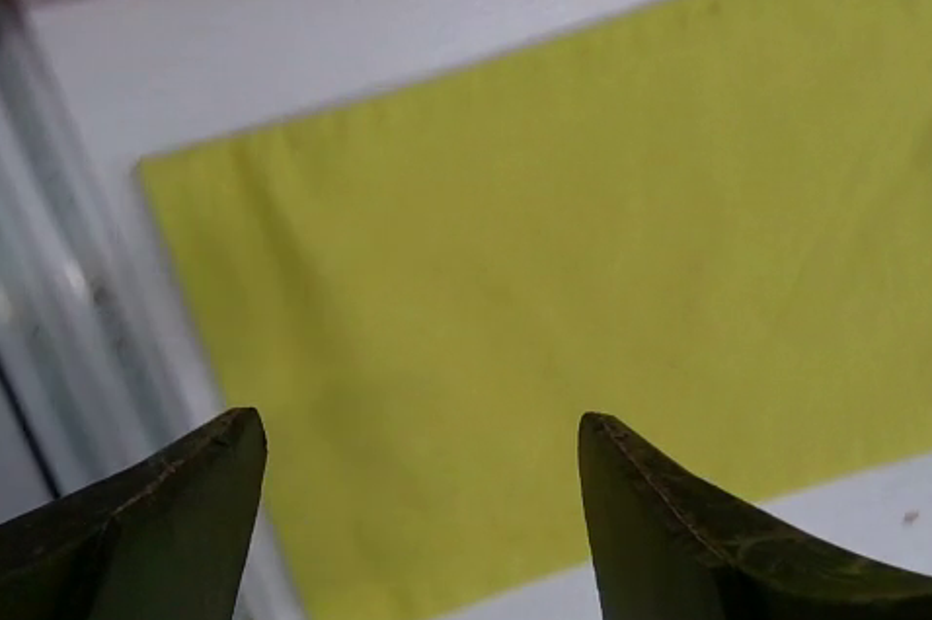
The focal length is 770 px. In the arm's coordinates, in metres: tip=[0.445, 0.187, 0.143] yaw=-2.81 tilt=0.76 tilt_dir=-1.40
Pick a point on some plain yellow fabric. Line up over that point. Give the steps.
Plain yellow fabric: pixel (757, 219)
Spot straight below the gripper: (382, 347)
Gap right in the image ≈ 0.137 m
Gap up in the image ≈ 0.045 m
Image right, in the arm's axes = (cos(yaw), sin(yaw)) = (cos(-2.81), sin(-2.81)) = (-0.946, -0.326)
Image up, in the arm's axes = (-sin(yaw), cos(yaw)) = (0.326, -0.946)
Move = gap right · image right + gap up · image up = 0.137 · (-0.946, -0.326) + 0.045 · (0.326, -0.946) = (-0.115, -0.087) m
Target = tip + move = (0.445, 0.187) + (-0.115, -0.087) = (0.330, 0.100) m
Length of the move = √((-0.115)² + (-0.087)²) = 0.144 m
Lined up already (within 0.02 m)? 0.144 ≥ 0.02, so no
